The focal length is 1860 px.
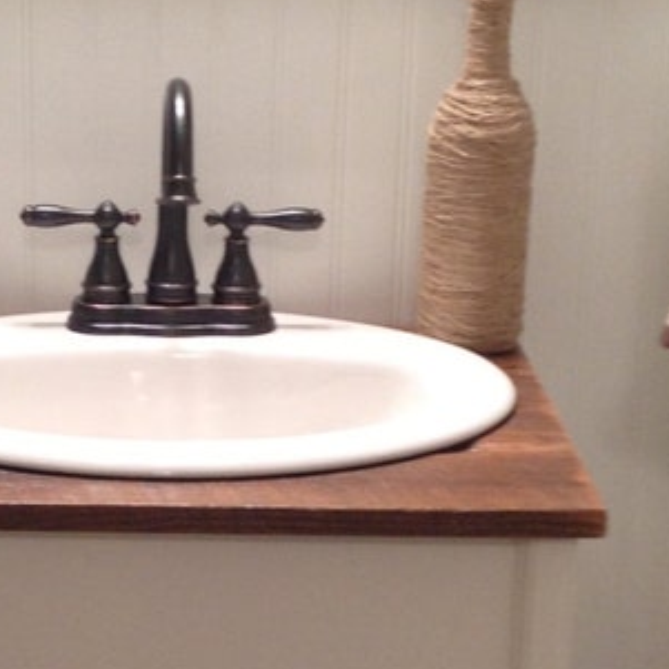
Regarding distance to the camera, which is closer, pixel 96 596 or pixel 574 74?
pixel 96 596

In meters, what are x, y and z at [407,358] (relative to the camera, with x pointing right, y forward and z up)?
(0.06, 1.41, -0.02)

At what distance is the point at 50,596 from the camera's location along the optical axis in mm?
1137

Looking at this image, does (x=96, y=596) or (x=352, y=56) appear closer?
(x=96, y=596)

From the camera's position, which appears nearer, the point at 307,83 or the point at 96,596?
the point at 96,596

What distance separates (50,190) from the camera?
1.55m

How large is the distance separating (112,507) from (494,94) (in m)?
0.51

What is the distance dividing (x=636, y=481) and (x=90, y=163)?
0.54m

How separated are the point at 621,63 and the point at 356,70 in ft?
0.70

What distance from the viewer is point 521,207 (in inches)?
57.1

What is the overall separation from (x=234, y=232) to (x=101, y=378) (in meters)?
0.16

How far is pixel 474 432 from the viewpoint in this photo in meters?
1.24

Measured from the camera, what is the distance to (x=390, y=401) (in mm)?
1397

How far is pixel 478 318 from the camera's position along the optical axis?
4.77ft

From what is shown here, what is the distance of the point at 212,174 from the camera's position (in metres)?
1.55

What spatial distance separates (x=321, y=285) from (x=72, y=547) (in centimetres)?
50

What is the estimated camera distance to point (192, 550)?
1.13 m

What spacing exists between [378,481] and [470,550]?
71mm

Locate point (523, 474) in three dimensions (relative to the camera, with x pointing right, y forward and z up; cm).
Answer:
(12, 118, -9)

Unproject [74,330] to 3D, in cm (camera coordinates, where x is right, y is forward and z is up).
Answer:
(-20, 145, 0)

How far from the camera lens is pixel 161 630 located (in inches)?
45.0
